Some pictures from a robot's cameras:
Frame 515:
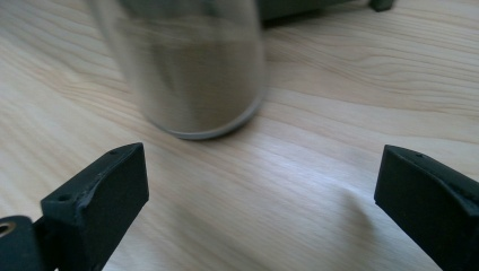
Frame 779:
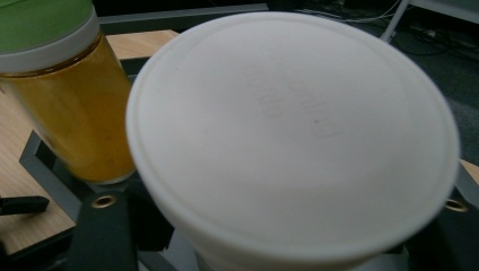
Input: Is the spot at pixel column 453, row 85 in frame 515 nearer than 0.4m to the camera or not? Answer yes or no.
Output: Yes.
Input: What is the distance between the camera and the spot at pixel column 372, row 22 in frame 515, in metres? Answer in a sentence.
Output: The spot at pixel column 372, row 22 in frame 515 is at a depth of 0.206m.
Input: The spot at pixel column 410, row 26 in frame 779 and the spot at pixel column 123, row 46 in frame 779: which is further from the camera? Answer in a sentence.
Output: Of the spot at pixel column 410, row 26 in frame 779 and the spot at pixel column 123, row 46 in frame 779, the more distant from the viewpoint is the spot at pixel column 410, row 26 in frame 779.
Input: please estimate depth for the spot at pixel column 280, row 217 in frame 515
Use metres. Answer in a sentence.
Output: The spot at pixel column 280, row 217 in frame 515 appears at a camera distance of 0.133m.
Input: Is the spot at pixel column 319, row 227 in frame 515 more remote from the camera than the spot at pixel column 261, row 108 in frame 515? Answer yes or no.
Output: No.
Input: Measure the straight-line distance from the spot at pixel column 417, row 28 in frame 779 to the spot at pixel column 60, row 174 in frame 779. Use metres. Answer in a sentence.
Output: Measured in 3D, the distance from the spot at pixel column 417, row 28 in frame 779 to the spot at pixel column 60, row 174 in frame 779 is 2.495m.
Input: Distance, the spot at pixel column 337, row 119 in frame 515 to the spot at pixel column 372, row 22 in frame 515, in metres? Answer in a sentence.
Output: Measured point to point, the spot at pixel column 337, row 119 in frame 515 and the spot at pixel column 372, row 22 in frame 515 are 0.106m apart.
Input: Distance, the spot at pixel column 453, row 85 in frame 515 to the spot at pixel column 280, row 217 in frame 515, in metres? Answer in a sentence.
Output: The spot at pixel column 453, row 85 in frame 515 and the spot at pixel column 280, row 217 in frame 515 are 0.150m apart.
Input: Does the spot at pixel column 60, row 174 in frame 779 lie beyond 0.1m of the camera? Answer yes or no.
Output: Yes.
